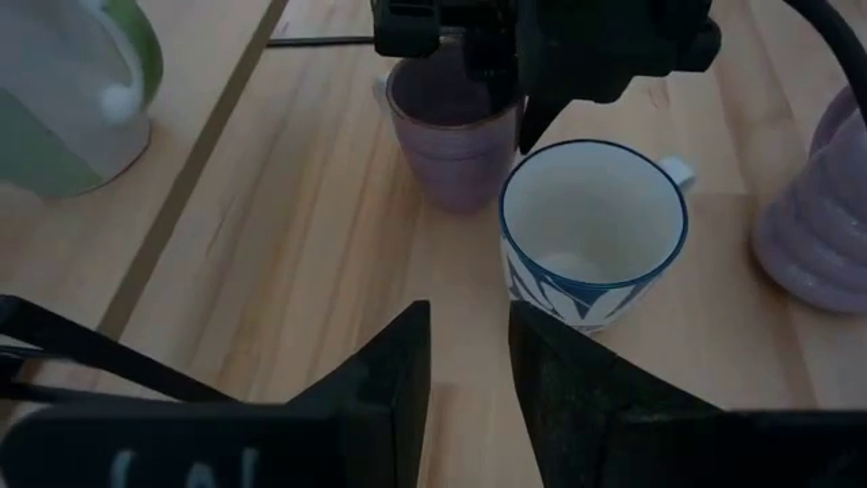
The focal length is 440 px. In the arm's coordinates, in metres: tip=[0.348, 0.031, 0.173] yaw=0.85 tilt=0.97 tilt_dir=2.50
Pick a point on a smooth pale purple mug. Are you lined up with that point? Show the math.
Smooth pale purple mug: at (454, 143)
Spot straight below the gripper: (492, 456)
Gap right in the picture ≈ -0.008 m
Gap up in the picture ≈ 0.149 m
Picture right, in the arm's axes = (cos(yaw), sin(yaw)) = (cos(0.85), sin(0.85)) = (0.660, 0.751)
Picture up, in the arm's axes = (-sin(yaw), cos(yaw)) = (-0.751, 0.660)
Move = gap right × picture right + gap up × picture up = -0.008 × (0.660, 0.751) + 0.149 × (-0.751, 0.660) = (-0.117, 0.092) m
Goal = tip + move = (0.348, 0.031) + (-0.117, 0.092) = (0.231, 0.123) m
Length of the move = √((-0.117)² + 0.092²) = 0.149 m
Lined up (within 0.02 m)? 0.149 ≥ 0.02, so no
